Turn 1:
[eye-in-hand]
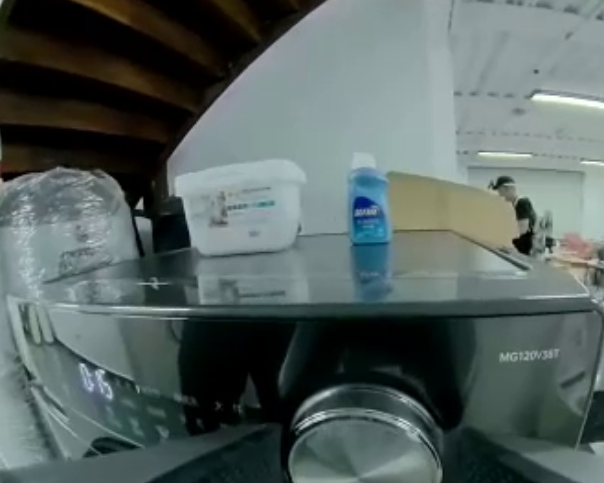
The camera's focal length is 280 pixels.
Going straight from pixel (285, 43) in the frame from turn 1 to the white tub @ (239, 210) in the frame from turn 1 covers 1.7 m.
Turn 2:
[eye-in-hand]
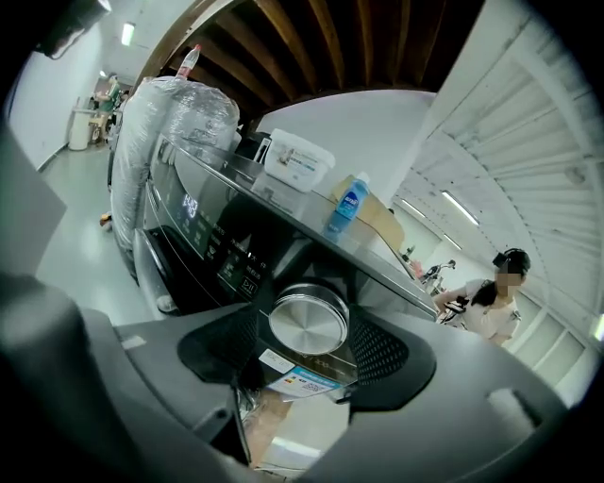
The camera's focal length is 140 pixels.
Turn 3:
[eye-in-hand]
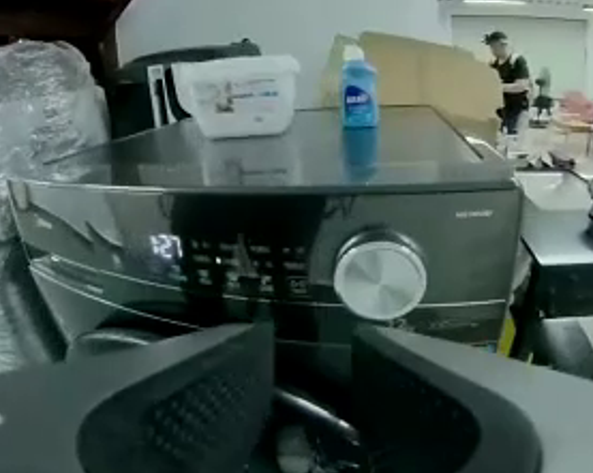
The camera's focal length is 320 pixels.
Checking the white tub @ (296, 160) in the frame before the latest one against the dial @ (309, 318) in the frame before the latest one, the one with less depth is the dial.
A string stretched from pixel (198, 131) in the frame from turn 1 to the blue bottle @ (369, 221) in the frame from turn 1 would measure 1.8 m.
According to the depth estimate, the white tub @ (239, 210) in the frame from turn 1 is 0.3 m from the camera.
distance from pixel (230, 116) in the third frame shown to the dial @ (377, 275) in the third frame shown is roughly 0.3 m
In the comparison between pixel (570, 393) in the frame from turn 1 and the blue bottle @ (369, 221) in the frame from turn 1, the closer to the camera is pixel (570, 393) in the frame from turn 1.
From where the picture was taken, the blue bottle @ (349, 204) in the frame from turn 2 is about 0.3 m away.
